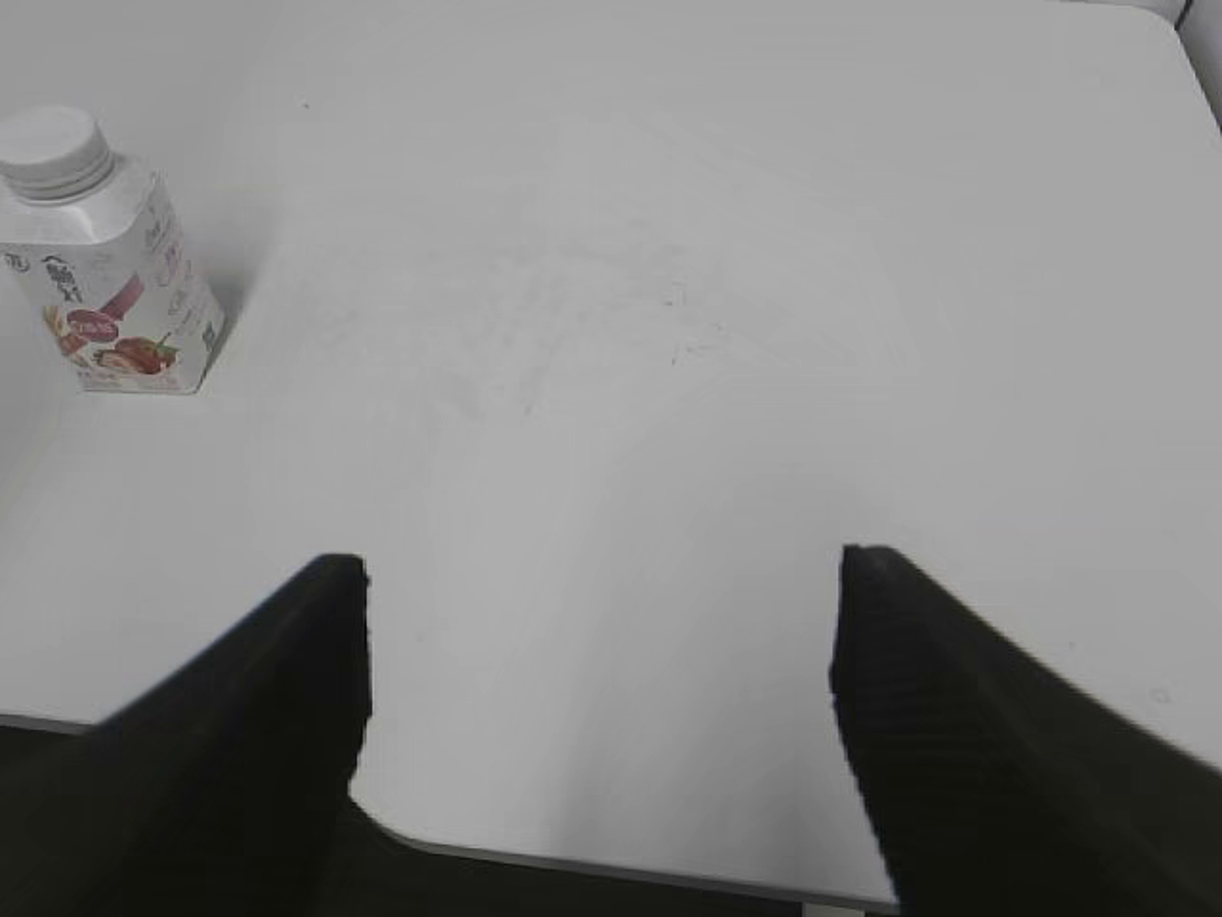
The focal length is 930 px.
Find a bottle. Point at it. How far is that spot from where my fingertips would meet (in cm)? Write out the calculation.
Where the fingertips would meet: pixel (606, 620), depth ≈ 12.1 cm
Bottle: pixel (96, 256), depth ≈ 37.5 cm
Forward = object depth − fingertip depth = 37.5 − 12.1 = 25.4 cm
Right of the fingertips ≈ -20.4 cm
Down from the fingertips ≈ -9.2 cm
Distance = √(forward² + right² + down²) = √(25.4² + (-20.4)² + (-9.2)²) = 33.9 cm
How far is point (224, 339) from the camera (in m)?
0.464
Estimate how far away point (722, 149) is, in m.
0.557
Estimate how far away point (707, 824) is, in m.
0.327
